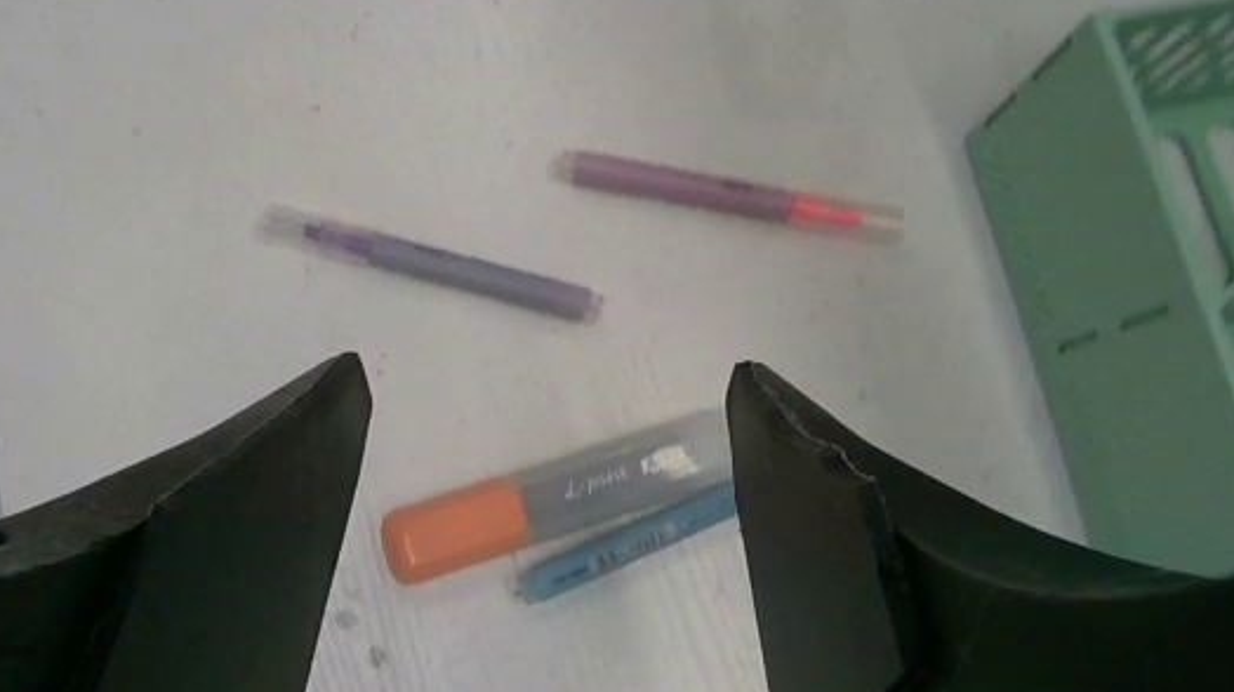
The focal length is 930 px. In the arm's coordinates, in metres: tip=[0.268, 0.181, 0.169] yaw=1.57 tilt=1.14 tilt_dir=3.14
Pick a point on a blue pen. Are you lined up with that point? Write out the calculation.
Blue pen: pixel (634, 540)
Where the gripper would land if lowered vertically: (562, 453)
Gap right in the picture: about 0.023 m
Gap up in the picture: about -0.027 m
Picture right, in the arm's axes = (cos(yaw), sin(yaw)) = (cos(1.57), sin(1.57)) = (0.001, 1.000)
Picture up, in the arm's axes = (-sin(yaw), cos(yaw)) = (-1.000, 0.001)
Move = gap right * picture right + gap up * picture up = 0.023 * (0.001, 1.000) + (-0.027) * (-1.000, 0.001) = (0.027, 0.023) m
Goal = tip + move = (0.268, 0.181) + (0.027, 0.023) = (0.295, 0.204) m
Distance to move = sqrt(0.027^2 + 0.023^2) = 0.035 m
Lined up (within 0.02 m)? 0.035 >= 0.02, so no
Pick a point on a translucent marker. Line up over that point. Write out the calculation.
Translucent marker: pixel (587, 168)
Where the gripper would land if lowered vertically: (562, 453)
Gap right in the picture: about 0.008 m
Gap up in the picture: about 0.099 m
Picture right, in the arm's axes = (cos(yaw), sin(yaw)) = (cos(1.57), sin(1.57)) = (0.001, 1.000)
Picture up, in the arm's axes = (-sin(yaw), cos(yaw)) = (-1.000, 0.001)
Move = gap right * picture right + gap up * picture up = 0.008 * (0.001, 1.000) + 0.099 * (-1.000, 0.001) = (-0.099, 0.008) m
Goal = tip + move = (0.268, 0.181) + (-0.099, 0.008) = (0.169, 0.189) m
Distance to move = sqrt((-0.099)^2 + 0.008^2) = 0.099 m
Lined up to begin with (within 0.02 m)? 0.099 >= 0.02, so no
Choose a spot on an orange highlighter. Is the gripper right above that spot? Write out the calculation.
Orange highlighter: pixel (648, 469)
Where the gripper would land if lowered vertically: (562, 453)
Gap right in the picture: about 0.028 m
Gap up in the picture: about -0.005 m
Picture right, in the arm's axes = (cos(yaw), sin(yaw)) = (cos(1.57), sin(1.57)) = (0.001, 1.000)
Picture up, in the arm's axes = (-sin(yaw), cos(yaw)) = (-1.000, 0.001)
Move = gap right * picture right + gap up * picture up = 0.028 * (0.001, 1.000) + (-0.005) * (-1.000, 0.001) = (0.005, 0.028) m
Goal = tip + move = (0.268, 0.181) + (0.005, 0.028) = (0.273, 0.209) m
Distance to move = sqrt(0.005^2 + 0.028^2) = 0.028 m
Lined up (within 0.02 m)? 0.028 >= 0.02, so no
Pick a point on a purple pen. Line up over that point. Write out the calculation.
Purple pen: pixel (373, 245)
Where the gripper would land if lowered vertically: (562, 453)
Gap right in the picture: about -0.066 m
Gap up in the picture: about 0.070 m
Picture right, in the arm's axes = (cos(yaw), sin(yaw)) = (cos(1.57), sin(1.57)) = (0.001, 1.000)
Picture up, in the arm's axes = (-sin(yaw), cos(yaw)) = (-1.000, 0.001)
Move = gap right * picture right + gap up * picture up = -0.066 * (0.001, 1.000) + 0.070 * (-1.000, 0.001) = (-0.070, -0.066) m
Goal = tip + move = (0.268, 0.181) + (-0.070, -0.066) = (0.198, 0.115) m
Distance to move = sqrt((-0.070)^2 + (-0.066)^2) = 0.096 m
Lined up to begin with (within 0.02 m)? 0.096 >= 0.02, so no
